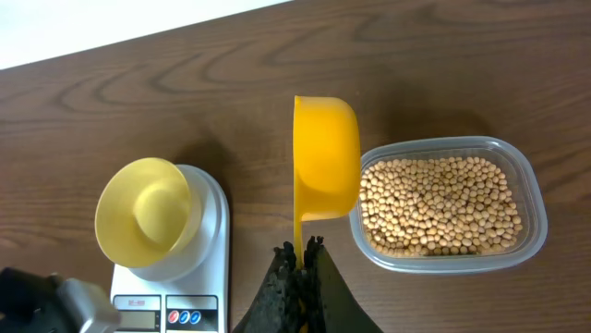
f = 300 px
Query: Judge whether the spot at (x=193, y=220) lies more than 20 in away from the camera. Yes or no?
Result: no
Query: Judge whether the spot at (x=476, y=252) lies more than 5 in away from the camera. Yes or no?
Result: yes
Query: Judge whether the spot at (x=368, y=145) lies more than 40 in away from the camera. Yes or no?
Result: no
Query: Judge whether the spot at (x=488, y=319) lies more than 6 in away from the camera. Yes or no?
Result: yes
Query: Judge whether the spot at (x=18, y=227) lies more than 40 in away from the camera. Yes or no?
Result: no
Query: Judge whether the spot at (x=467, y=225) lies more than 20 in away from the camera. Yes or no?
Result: no
